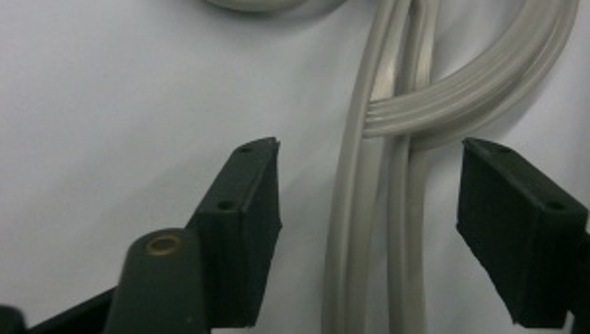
### Find the difference in distance from the camera, the spot at pixel 523,35 versus the spot at pixel 267,265. (in centimeters) Leave out the unit.
2.5

### Compare the spot at pixel 573,296 with the spot at pixel 501,82: which one is closer to the camera?
spot at pixel 573,296

### what is distance of the spot at pixel 358,174 to the camera
(in centimeters) Leave out the unit.
9.1

### quick q: the spot at pixel 2,234 under 20 cm from the cam? (yes/no)
yes

### How far off is the spot at pixel 178,29 from whoever took this picture? (in centimeters) Leave out the unit.
13.5

### Now find how far the spot at pixel 573,296 is from the spot at pixel 358,174. (in centimeters) Leave out the unit.
4.5

